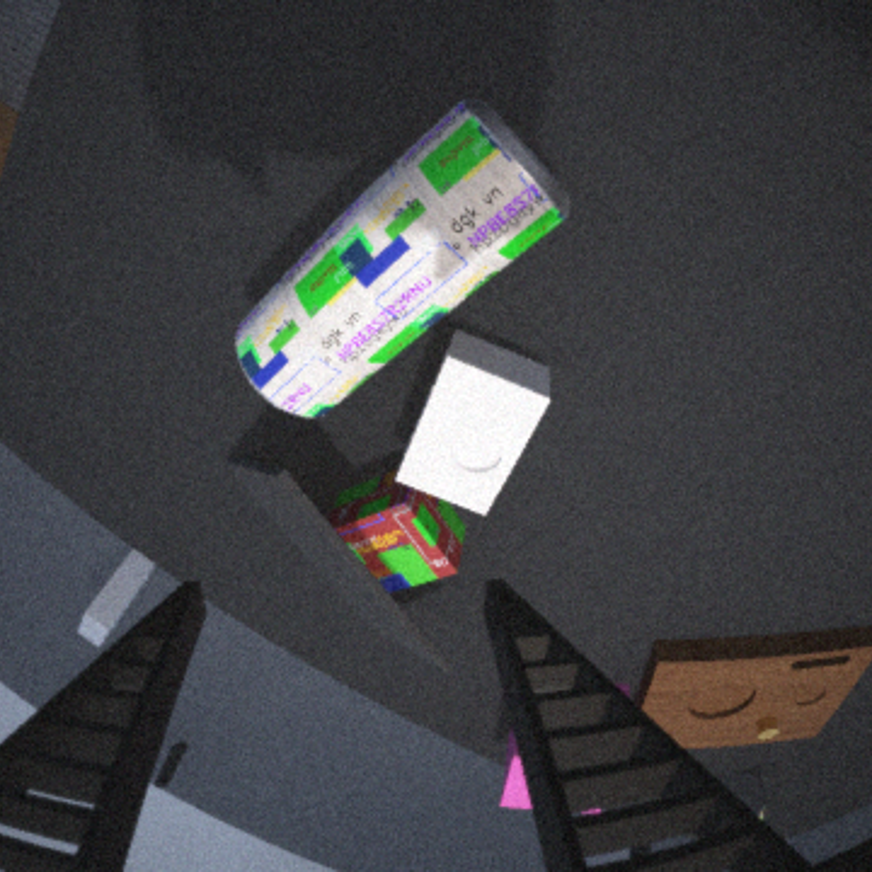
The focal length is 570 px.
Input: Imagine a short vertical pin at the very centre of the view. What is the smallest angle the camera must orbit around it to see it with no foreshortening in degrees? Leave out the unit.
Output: 56
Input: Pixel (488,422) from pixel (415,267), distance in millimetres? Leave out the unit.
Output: 77
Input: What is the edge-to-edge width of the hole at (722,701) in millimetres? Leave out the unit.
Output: 50
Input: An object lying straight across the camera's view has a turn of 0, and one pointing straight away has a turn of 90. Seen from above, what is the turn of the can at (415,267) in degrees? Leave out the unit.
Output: 42
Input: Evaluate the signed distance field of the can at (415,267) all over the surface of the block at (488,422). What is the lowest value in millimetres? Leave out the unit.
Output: 13
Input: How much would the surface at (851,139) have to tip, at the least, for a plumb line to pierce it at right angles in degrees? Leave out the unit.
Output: 0
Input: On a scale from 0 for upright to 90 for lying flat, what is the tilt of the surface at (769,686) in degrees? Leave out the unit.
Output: 89
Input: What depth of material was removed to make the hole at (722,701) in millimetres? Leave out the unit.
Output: 5
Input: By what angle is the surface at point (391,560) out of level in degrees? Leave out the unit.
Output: 0
